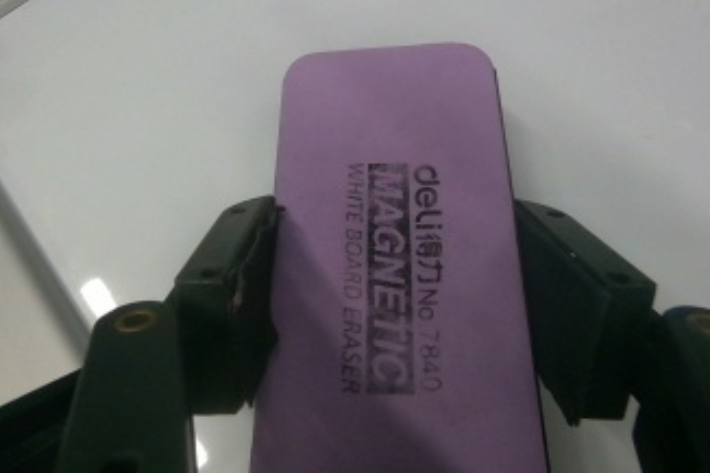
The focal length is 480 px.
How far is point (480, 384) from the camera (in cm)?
7.4
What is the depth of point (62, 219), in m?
0.140
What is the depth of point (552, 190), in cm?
12.7
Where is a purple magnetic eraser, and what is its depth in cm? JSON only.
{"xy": [397, 391], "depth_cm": 7.5}
